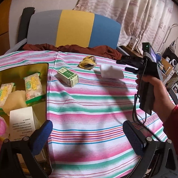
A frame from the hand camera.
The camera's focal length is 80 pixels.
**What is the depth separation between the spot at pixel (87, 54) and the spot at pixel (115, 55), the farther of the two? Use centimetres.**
21.1

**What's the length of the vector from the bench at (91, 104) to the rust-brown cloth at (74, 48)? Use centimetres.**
37.1

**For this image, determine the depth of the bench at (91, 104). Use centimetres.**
22.4

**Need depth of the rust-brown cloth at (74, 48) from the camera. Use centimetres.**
45.2

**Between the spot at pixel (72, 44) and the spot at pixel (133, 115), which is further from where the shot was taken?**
spot at pixel (72, 44)

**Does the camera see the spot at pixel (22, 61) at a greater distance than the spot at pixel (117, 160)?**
yes

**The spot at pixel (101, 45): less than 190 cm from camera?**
yes

